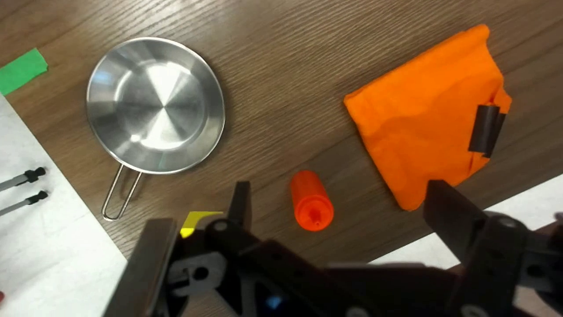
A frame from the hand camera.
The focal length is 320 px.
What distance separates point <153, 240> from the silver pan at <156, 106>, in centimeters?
Best guess: 27.2 cm.

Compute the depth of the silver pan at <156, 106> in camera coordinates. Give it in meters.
Looks like 0.344 m.

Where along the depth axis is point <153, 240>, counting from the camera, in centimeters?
Point <153, 240> sits about 10.3 cm away.

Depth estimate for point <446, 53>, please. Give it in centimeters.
Looks like 33.4 cm.

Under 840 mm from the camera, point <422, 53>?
yep

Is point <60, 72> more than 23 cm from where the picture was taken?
yep

